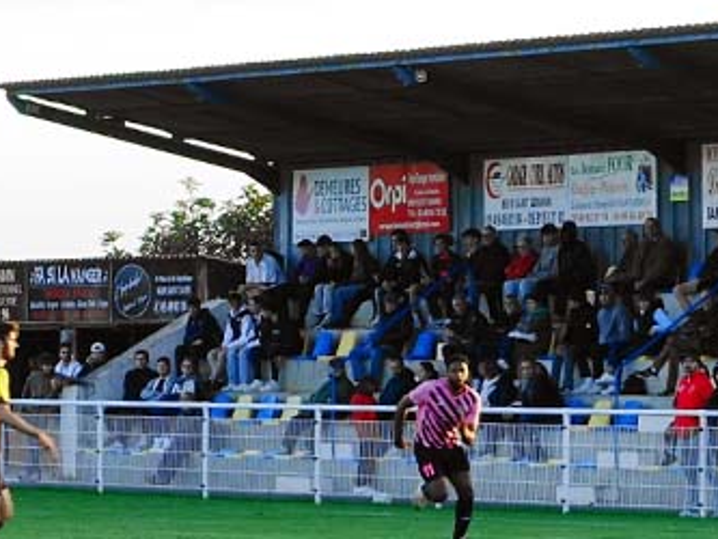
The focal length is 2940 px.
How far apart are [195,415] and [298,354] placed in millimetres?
5881

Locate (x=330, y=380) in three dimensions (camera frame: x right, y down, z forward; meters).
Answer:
(-0.28, 1.11, 29.62)

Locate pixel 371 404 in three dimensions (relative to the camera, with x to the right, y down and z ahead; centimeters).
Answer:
(12, 124, 2701)

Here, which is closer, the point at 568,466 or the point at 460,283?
the point at 568,466

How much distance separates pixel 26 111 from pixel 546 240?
598 cm

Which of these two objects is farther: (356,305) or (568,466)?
(356,305)

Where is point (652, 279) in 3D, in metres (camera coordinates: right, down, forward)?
(3.15, 0.10, 31.52)

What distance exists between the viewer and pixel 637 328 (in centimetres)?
2980

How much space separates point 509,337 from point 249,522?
8.26 metres

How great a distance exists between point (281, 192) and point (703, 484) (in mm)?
15072

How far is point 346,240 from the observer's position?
122 feet

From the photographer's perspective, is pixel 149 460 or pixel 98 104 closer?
pixel 149 460

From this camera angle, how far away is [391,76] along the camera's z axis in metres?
30.6

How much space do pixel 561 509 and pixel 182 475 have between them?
15.2 feet

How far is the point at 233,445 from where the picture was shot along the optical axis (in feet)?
89.1

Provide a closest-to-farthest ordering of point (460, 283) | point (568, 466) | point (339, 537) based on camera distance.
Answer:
point (339, 537) → point (568, 466) → point (460, 283)

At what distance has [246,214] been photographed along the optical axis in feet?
224

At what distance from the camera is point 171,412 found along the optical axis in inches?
1108

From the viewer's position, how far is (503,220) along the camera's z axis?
116 feet

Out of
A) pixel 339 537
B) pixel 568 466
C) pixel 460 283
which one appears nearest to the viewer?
pixel 339 537

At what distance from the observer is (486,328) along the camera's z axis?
102 feet

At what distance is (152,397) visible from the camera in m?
31.1

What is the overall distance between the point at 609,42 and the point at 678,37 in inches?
33.1
